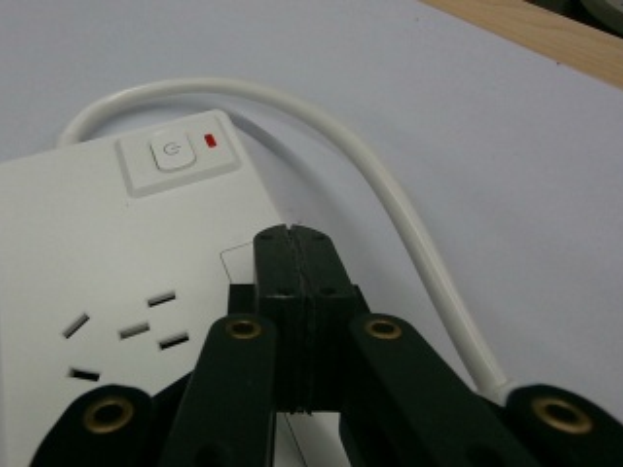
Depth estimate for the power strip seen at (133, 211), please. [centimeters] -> 13.2 centimeters
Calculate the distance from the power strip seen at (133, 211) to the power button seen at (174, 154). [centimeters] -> 2.4 centimeters
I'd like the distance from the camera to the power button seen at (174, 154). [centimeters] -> 14.2 centimeters
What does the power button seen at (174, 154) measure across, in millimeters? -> 12 millimeters
